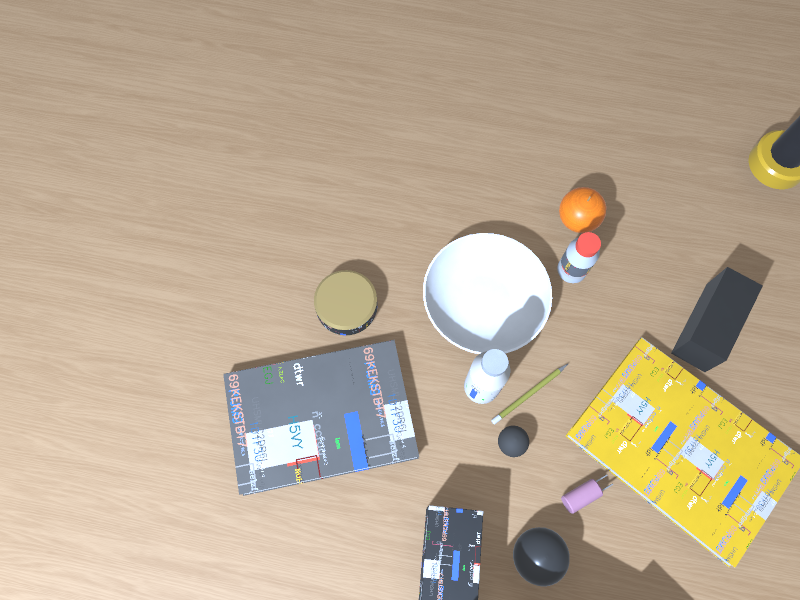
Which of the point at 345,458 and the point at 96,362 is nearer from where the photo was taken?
the point at 345,458

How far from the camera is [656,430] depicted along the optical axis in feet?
2.993

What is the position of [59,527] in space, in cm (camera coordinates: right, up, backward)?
(-42.7, -28.5, -88.7)

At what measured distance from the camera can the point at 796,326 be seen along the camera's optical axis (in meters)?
0.976

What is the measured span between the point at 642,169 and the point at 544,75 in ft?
0.700

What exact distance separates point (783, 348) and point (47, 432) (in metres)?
0.990

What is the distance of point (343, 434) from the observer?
902mm

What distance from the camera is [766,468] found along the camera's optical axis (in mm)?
897

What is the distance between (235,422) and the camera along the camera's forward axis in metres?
0.906

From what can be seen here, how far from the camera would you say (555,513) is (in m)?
0.895

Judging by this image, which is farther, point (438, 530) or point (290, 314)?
point (290, 314)

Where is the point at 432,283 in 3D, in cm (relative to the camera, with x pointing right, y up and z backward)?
(4.4, 2.3, -96.9)

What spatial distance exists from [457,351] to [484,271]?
122 millimetres

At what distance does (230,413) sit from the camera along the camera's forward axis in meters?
0.910

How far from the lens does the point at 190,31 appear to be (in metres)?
1.130

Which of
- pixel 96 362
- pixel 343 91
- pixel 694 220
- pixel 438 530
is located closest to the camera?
pixel 438 530

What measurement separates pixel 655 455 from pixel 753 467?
124 mm
